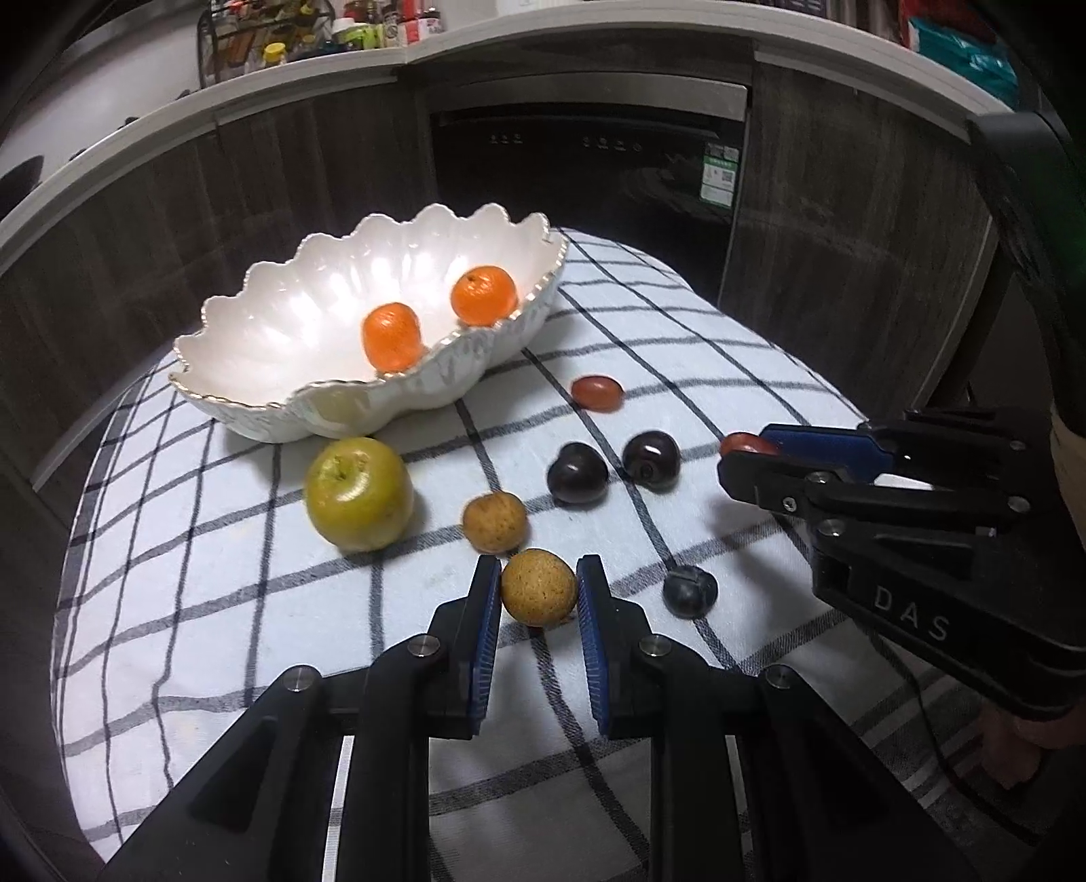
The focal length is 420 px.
Input: In a horizontally flipped copy of this photo, is the yellow-green fruit at <360, 494> to the left or right of the round tan speckled fruit at <537, 580>? Format: JSON
Output: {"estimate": "right"}
Input: When the yellow-green fruit at <360, 494> is dragged toward the photo's centre, which side of it leads, left or right? Format: JSON
Output: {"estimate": "right"}
Input: If the checked cloth at <201, 583> were nudged toward the picture's centre line, which way would it travel, right or left? Format: JSON
Output: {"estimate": "right"}
Input: Which way should the checked cloth at <201, 583> slide to reach the farther side edge of the photo, right or left? Format: JSON
Output: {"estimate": "right"}
